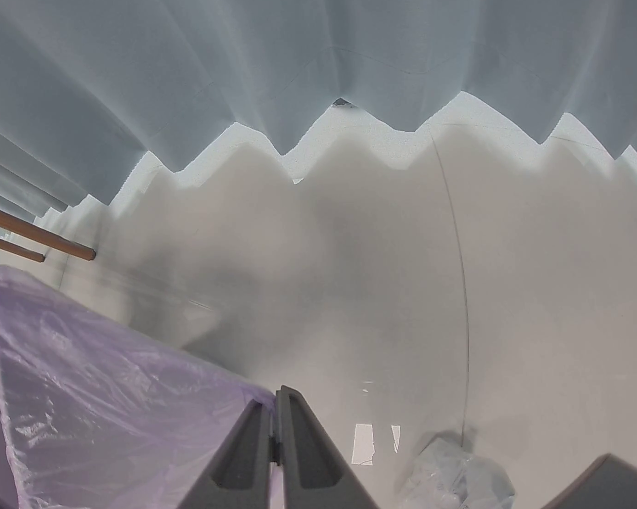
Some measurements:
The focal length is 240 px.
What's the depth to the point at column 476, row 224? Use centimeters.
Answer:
~27 centimeters.
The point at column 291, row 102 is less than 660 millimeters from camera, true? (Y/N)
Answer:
Y.
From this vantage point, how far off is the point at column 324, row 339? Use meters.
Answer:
~0.25 meters.
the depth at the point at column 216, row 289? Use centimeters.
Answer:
~29 centimeters.
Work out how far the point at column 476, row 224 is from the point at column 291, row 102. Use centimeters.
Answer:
~27 centimeters.
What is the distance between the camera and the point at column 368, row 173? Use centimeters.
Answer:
~32 centimeters.
